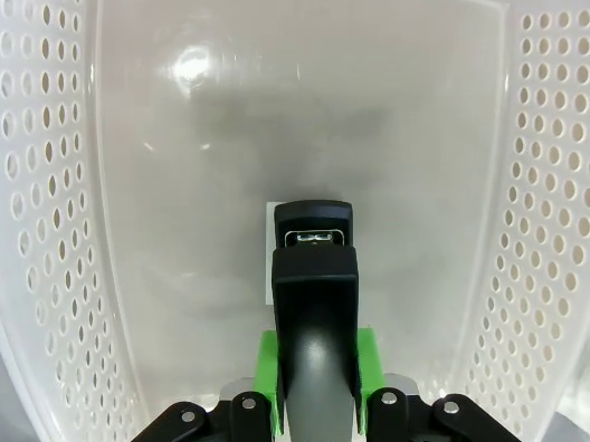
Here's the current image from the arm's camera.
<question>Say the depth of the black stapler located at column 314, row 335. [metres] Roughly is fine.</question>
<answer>about 0.12 metres</answer>
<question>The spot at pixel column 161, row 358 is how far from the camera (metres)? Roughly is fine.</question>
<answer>about 0.18 metres</answer>
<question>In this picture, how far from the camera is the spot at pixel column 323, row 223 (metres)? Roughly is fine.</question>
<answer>about 0.13 metres</answer>
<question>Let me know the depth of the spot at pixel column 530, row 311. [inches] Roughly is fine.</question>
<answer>about 6 inches</answer>
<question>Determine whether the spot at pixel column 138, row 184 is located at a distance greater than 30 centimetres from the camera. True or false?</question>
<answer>false</answer>
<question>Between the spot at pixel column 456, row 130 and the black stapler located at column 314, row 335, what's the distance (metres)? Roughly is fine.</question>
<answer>about 0.11 metres</answer>
